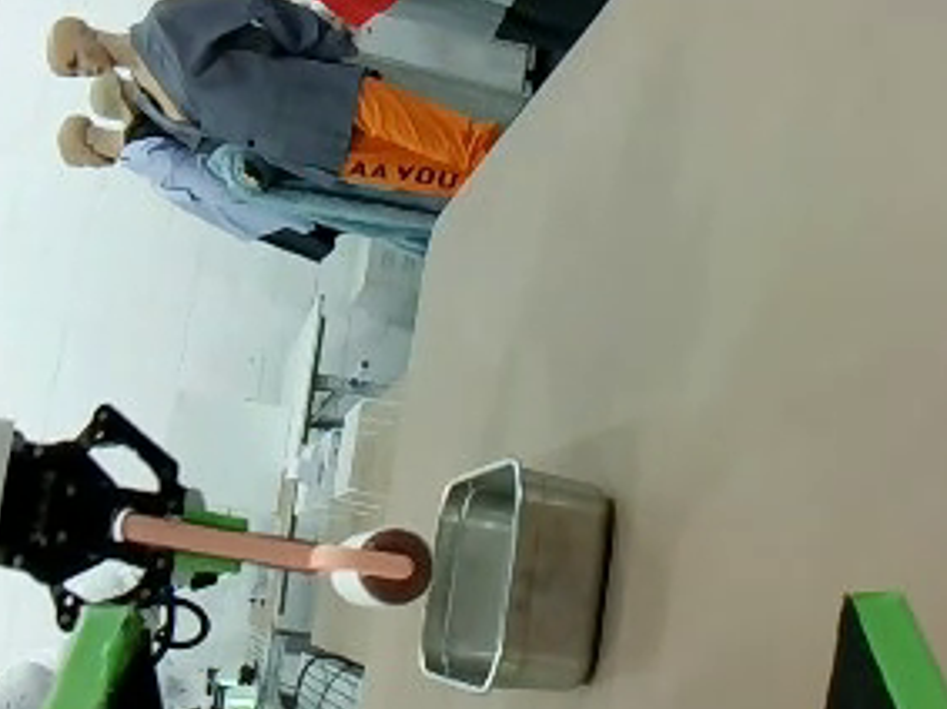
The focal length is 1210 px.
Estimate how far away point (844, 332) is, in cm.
44.6
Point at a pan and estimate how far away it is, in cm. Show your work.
Position in the image: (520, 573)
Edge pixels: (505, 691), (532, 468)
Size in the image = √((532 - 505)² + (691 - 468)²) = 225 px
True size ≈ 11.6 cm
Distance = focal length × true size / size in the image = 1210 × 11.6 / 225 = 62.4 cm
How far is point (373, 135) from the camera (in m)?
3.58
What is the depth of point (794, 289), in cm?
49.1
